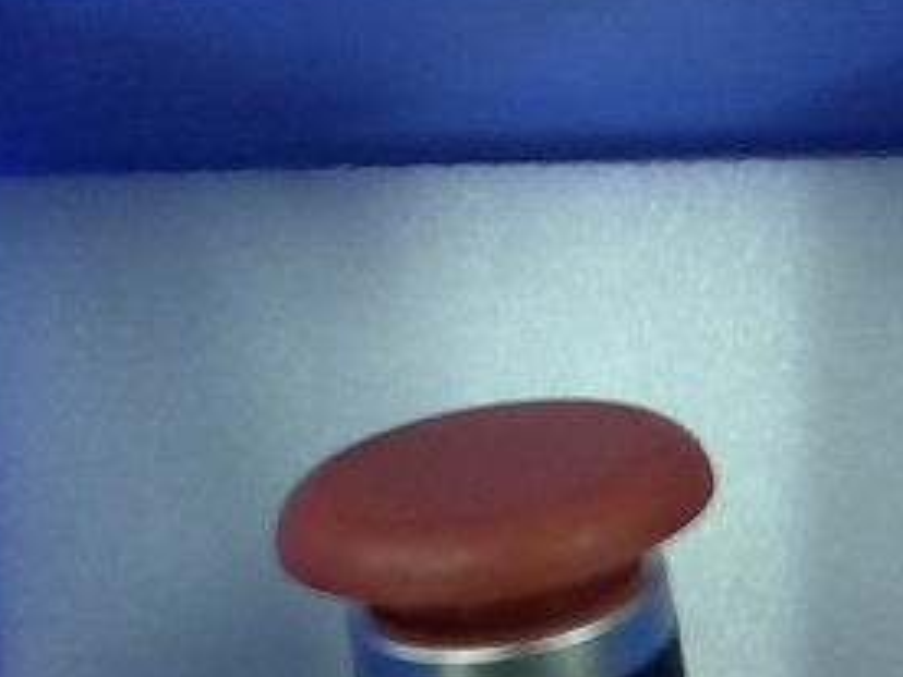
At its longest, the red-capped button measures roughly 0.04 m.
